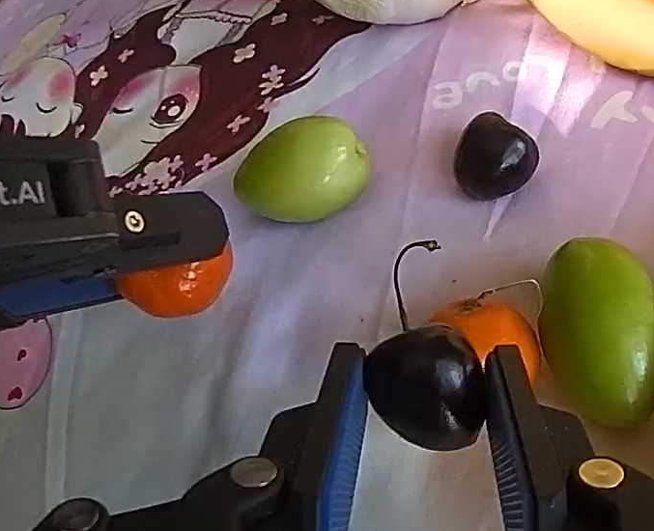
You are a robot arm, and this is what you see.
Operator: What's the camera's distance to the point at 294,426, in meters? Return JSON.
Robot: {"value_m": 0.099}
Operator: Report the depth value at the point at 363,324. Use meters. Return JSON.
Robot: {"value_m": 0.201}
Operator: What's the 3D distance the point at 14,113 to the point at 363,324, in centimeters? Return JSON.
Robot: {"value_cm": 29.7}
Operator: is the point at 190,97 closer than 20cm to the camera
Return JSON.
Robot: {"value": false}
